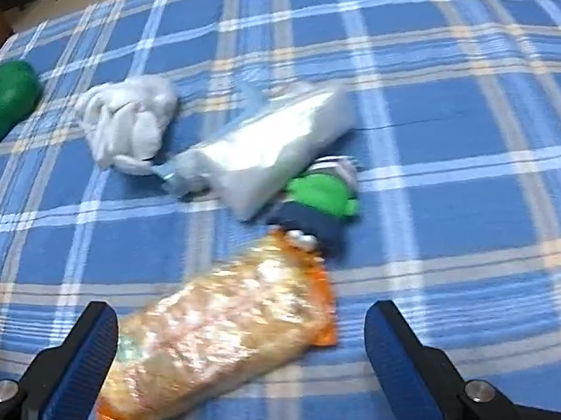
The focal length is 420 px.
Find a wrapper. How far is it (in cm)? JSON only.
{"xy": [218, 339], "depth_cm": 13.8}
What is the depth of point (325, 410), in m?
0.132
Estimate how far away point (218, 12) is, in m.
0.300
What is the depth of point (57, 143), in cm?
26.1
